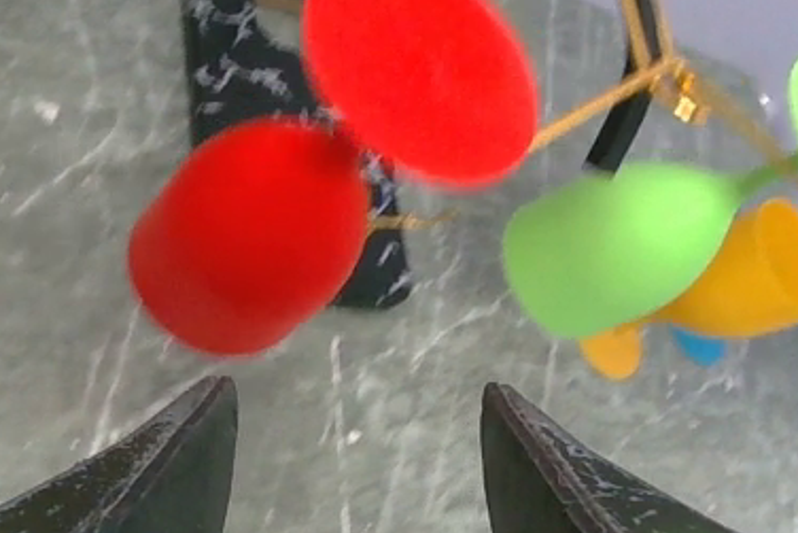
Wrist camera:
the thin red disc located at (421, 66) z-depth (centimetres): 22.7
sideways alignment to the thin red disc located at (421, 66) (centimetres): 1.3 right
